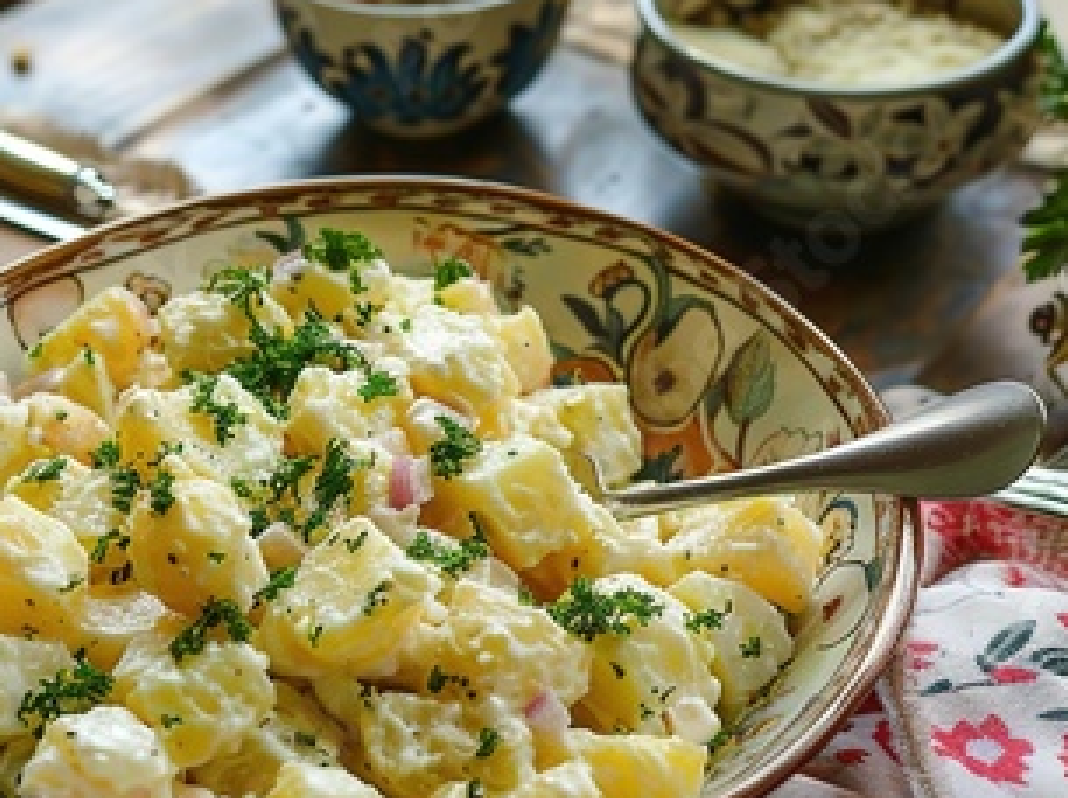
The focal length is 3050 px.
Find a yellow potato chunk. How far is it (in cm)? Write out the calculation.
Location: (348, 607)
Edges: (274, 663), (411, 558)
Size in the image = √((411 − 274)² + (663 − 558)²) = 173 px
Physical size ≈ 3.9 cm
Depth = focal length × physical size ÷ size in the image = 3050 × 3.9 ÷ 173 = 68.8 cm
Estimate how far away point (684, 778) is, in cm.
66.9
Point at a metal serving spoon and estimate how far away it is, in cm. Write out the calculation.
Location: (887, 456)
Edges: (614, 509), (1045, 421)
Size in the image = √((1045 − 614)² + (509 − 421)²) = 440 px
Physical size ≈ 10.5 cm
Depth = focal length × physical size ÷ size in the image = 3050 × 10.5 ÷ 440 = 72.8 cm
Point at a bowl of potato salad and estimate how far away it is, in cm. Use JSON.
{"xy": [341, 558], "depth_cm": 69.9}
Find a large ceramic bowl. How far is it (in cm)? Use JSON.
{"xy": [593, 316], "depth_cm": 84.7}
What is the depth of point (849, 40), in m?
0.973
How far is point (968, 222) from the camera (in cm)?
96.6
